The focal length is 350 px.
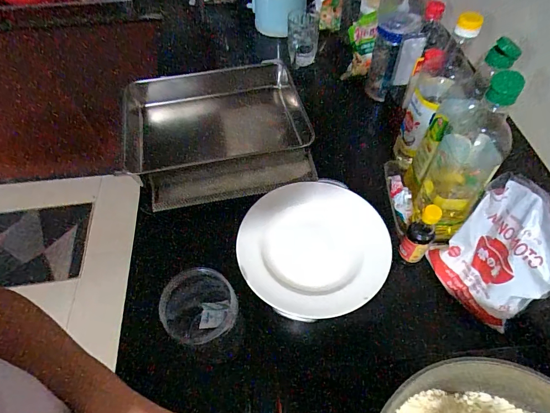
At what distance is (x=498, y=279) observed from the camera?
0.486 m

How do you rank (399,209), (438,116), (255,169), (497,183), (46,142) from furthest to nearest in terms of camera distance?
(46,142) → (255,169) → (399,209) → (438,116) → (497,183)

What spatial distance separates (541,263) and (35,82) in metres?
1.022

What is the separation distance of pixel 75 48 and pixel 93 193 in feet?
3.636

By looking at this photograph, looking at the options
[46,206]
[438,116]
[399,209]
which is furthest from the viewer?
[46,206]

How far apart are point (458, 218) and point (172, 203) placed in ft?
1.649

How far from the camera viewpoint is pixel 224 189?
68.1 cm

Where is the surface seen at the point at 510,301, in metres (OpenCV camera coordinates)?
(0.328, 0.133, 0.486)

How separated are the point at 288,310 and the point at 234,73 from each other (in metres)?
0.606

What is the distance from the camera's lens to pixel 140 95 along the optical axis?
0.803 meters

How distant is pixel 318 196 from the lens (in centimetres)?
56.6

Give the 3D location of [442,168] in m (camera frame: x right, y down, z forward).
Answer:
(0.265, -0.061, 0.551)

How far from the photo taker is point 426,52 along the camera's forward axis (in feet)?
2.057

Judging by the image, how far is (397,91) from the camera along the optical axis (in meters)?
0.792

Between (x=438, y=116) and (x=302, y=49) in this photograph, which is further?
(x=302, y=49)

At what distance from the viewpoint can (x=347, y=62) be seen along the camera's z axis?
0.900 m

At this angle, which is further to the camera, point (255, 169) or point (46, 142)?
point (46, 142)

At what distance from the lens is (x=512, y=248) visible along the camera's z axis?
18.44 inches

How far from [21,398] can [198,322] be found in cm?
33.2

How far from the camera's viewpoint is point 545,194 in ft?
1.437

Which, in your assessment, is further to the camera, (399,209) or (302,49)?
(302,49)

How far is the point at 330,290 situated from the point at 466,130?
0.290m

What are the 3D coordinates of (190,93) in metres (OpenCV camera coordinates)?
(-0.200, -0.269, 0.828)
